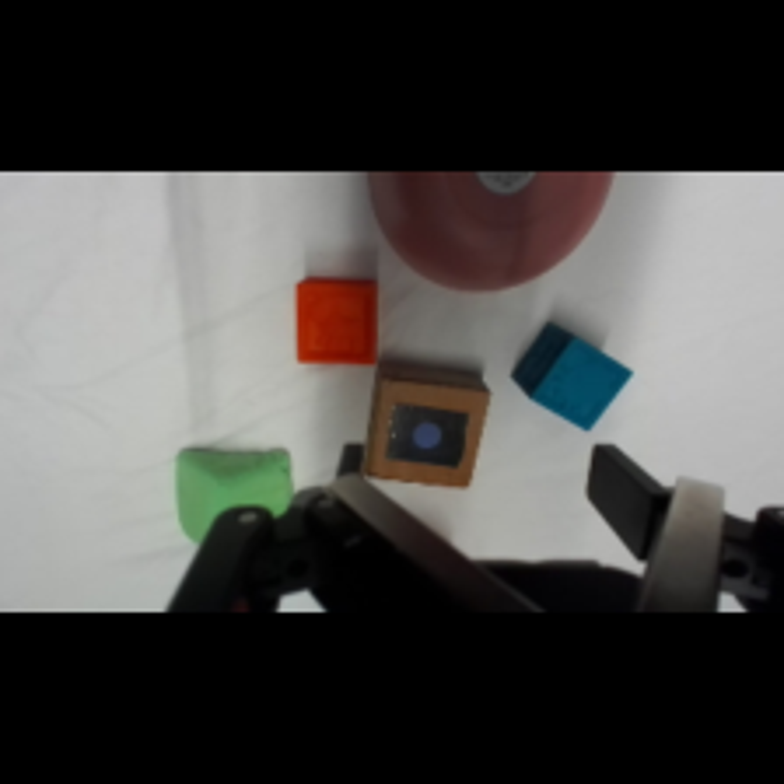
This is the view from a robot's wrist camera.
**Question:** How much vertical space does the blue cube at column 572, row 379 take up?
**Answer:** 5.0 centimeters

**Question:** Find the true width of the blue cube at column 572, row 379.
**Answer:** 7.1 centimeters

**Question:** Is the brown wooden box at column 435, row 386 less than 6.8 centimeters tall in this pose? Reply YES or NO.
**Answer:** YES

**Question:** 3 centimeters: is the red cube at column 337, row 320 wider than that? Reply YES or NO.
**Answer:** YES

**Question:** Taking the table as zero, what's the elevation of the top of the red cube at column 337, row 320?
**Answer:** 4.7 centimeters

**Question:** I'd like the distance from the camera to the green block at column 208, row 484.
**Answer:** 34.1 centimeters

